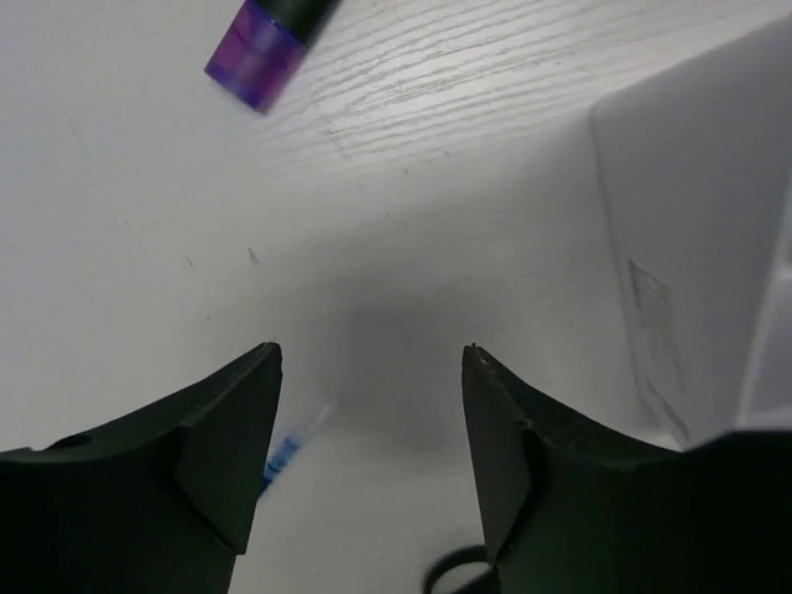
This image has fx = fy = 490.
Question: From fingertips to the marker at <265, 43>, what's the distance?
Answer: It's 12.8 cm.

